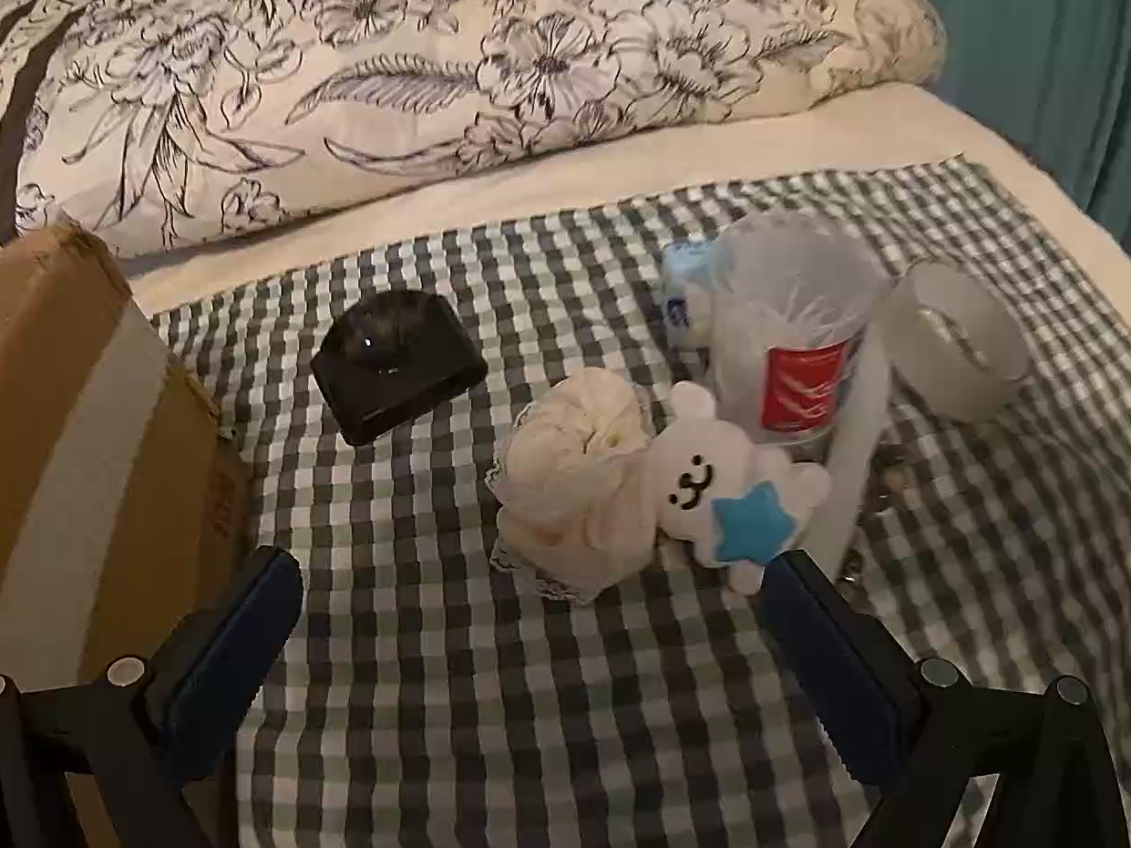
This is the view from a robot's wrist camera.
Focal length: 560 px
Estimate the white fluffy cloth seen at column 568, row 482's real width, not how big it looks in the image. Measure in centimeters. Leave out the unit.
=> 5.4
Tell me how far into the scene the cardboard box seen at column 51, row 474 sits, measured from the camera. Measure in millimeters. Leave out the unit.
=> 111
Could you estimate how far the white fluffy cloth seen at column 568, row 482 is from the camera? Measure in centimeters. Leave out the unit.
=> 19.3
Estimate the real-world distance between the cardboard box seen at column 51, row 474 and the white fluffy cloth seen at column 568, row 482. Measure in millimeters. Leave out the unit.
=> 166
